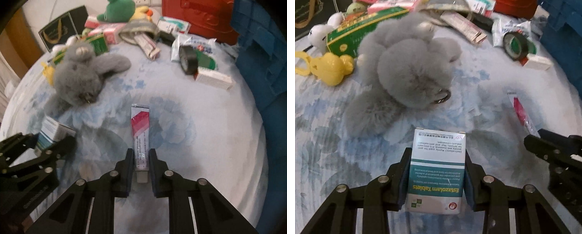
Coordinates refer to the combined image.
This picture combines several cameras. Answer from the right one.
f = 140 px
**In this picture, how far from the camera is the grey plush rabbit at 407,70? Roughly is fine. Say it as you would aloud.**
five inches

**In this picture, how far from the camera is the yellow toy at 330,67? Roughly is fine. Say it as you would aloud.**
six inches

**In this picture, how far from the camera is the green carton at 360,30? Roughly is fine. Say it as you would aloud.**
seven inches

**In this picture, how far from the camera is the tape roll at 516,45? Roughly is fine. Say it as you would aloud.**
eight inches

